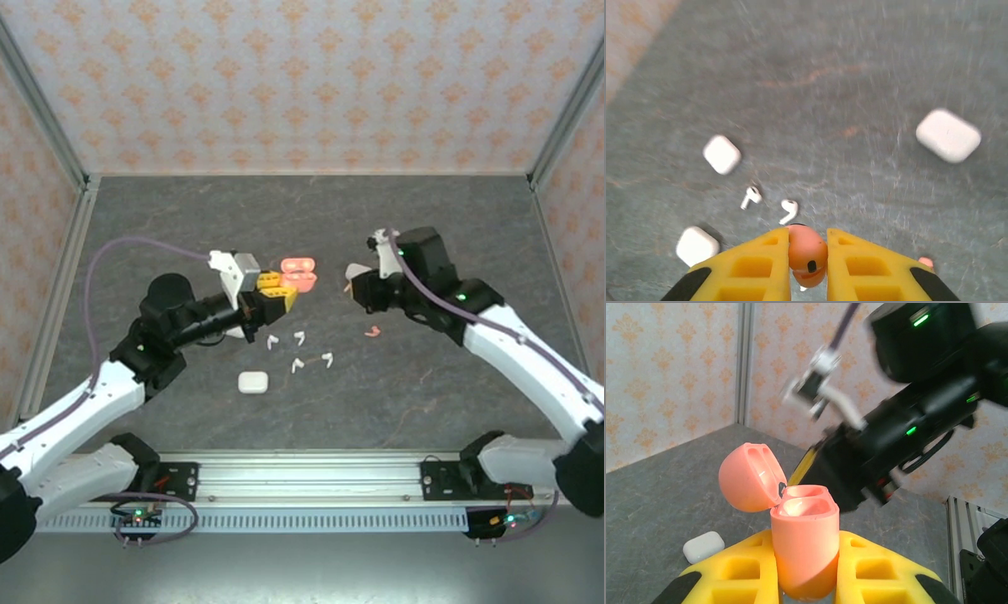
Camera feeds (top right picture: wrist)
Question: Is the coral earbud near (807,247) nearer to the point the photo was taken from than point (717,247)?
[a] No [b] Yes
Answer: b

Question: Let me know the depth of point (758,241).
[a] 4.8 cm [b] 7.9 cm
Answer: b

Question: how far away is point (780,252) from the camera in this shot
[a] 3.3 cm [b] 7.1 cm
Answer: b

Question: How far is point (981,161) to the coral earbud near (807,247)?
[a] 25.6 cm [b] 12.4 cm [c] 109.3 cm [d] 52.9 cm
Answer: a

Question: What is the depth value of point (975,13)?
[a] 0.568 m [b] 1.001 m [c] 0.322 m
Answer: c

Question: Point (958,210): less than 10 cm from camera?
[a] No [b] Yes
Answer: a

